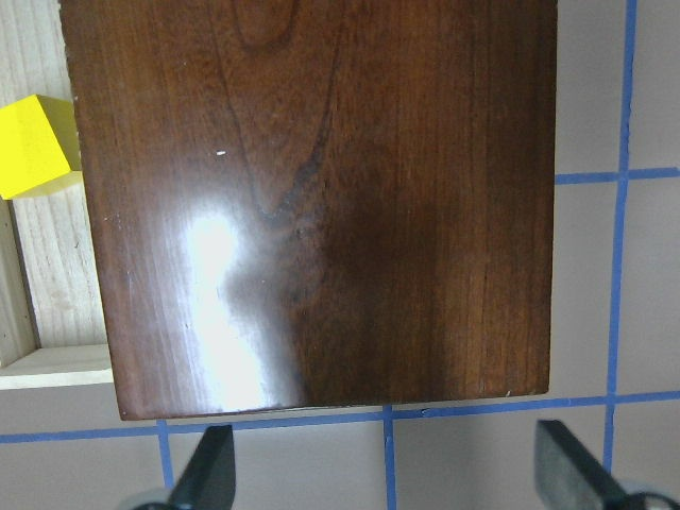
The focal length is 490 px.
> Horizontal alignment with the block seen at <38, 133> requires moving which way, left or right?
Left, that's it.
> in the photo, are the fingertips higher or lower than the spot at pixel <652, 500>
In the photo, the fingertips appear higher than the spot at pixel <652, 500>.
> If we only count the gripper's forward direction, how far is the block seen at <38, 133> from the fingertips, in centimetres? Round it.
Around 15 cm forward.
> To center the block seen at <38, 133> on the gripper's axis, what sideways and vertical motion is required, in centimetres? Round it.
You'd move 20 cm left and 12 cm up.
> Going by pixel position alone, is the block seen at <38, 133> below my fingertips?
No.
